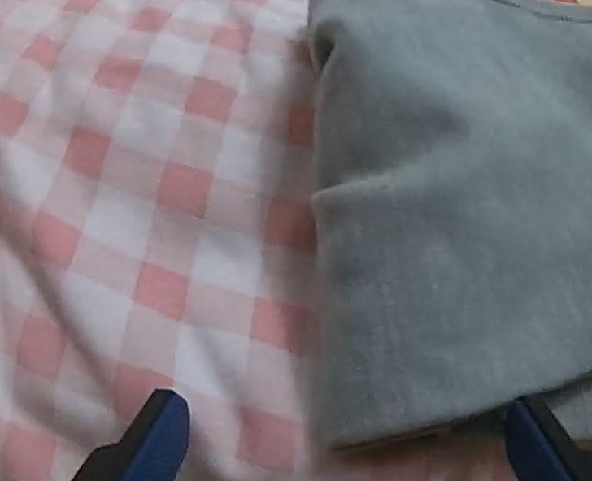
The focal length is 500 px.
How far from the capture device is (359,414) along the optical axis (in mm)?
118

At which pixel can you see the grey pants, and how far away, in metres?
(488, 197), 0.131 metres

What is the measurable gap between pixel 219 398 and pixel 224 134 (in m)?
0.09

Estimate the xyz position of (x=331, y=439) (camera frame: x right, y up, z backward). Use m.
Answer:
(0.009, -0.051, -0.122)

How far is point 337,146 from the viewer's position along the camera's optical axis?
0.14m

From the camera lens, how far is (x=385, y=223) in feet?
0.43

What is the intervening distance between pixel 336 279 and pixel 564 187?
3.03 inches

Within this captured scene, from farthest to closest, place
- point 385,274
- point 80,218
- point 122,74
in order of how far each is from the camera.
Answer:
point 122,74
point 80,218
point 385,274

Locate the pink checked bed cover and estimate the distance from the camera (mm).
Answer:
[39, 116], 159 mm

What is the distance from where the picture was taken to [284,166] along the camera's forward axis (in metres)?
0.16

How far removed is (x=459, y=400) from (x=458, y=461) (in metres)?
0.03

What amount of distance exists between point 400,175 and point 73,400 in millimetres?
114

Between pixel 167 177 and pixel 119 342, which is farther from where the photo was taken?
pixel 167 177

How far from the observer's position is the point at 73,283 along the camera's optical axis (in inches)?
5.56

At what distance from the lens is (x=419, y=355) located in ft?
0.39

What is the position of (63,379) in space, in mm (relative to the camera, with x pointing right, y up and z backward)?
(-70, -40, -133)

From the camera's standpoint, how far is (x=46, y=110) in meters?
0.16

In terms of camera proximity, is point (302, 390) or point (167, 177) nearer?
point (302, 390)

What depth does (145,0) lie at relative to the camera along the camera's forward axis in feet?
0.65
